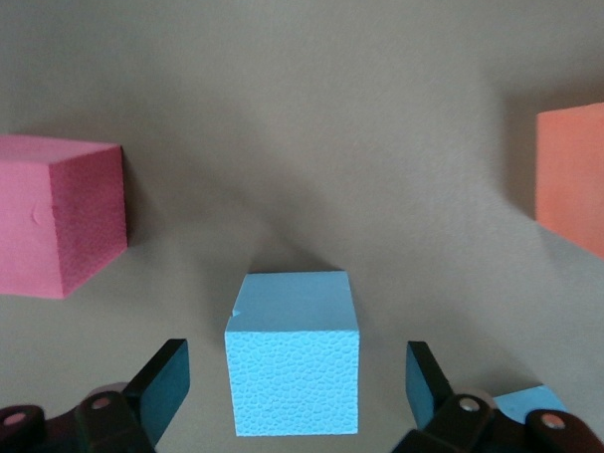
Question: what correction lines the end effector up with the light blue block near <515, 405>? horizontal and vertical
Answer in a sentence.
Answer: The move is 13.4 cm to the right and 6.4 cm down.

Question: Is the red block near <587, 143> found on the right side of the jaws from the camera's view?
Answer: Yes.

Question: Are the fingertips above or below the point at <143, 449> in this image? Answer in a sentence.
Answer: In the image, the fingertips are above the point at <143, 449>.

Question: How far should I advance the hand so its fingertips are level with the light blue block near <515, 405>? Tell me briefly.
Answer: 7.5 cm in the pointing direction.

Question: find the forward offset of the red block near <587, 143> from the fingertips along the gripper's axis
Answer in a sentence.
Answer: It's 1.1 cm.

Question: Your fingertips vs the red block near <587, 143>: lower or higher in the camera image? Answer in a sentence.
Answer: The fingertips are lower in the camera image.

